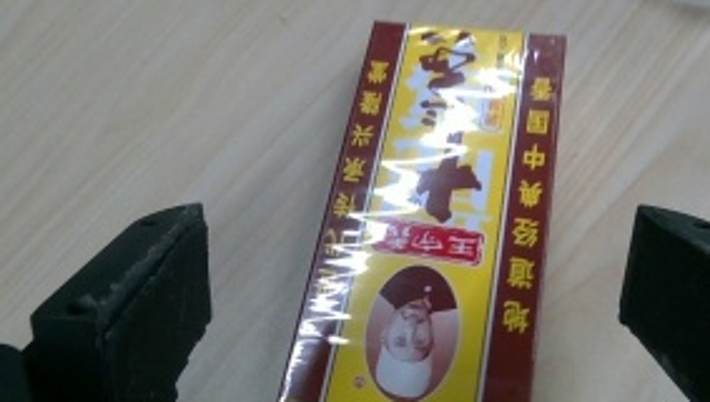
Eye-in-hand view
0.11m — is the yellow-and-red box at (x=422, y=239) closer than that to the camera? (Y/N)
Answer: N.
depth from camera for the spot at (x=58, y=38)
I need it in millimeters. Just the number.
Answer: 225
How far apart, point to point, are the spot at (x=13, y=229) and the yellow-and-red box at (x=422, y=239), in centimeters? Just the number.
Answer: 14.8
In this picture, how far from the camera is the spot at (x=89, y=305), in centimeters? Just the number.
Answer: 6.5
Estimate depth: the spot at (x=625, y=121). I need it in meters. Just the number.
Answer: 0.170
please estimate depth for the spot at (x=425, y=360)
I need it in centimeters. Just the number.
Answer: 13.0
